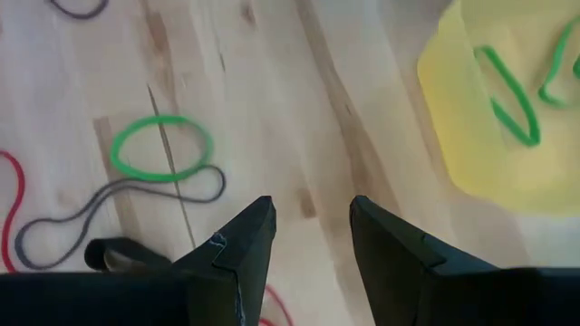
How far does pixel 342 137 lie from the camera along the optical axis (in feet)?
0.678

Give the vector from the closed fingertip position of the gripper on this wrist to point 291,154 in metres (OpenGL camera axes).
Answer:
(-0.009, 0.023, -0.096)

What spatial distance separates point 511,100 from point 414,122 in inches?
2.82

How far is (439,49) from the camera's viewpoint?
0.174 metres

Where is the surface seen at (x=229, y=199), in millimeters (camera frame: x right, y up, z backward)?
(-40, -27, -202)

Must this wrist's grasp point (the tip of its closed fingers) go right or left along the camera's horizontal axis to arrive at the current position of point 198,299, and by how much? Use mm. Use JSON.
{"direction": "left", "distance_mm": 22}

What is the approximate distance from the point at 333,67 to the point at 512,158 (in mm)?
141

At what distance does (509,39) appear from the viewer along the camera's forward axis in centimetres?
21.2

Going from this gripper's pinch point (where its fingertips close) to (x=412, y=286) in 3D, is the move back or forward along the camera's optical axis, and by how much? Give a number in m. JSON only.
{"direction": "back", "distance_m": 0.045}

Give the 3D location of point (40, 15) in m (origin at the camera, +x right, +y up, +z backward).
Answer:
(-0.180, 0.105, -0.211)

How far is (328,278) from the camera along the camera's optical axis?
0.652 feet

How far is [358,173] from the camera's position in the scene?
0.205 m

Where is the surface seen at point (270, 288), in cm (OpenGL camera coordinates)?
(-1.2, -8.6, -19.8)

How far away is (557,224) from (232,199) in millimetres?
227

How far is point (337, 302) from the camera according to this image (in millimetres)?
198

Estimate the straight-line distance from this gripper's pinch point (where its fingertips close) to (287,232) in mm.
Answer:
97

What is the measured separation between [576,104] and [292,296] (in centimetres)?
24.1

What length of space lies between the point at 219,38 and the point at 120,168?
4.54 inches

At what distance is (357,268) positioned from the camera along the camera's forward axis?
199 mm

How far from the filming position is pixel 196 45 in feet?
0.692

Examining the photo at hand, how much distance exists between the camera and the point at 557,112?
20.8cm
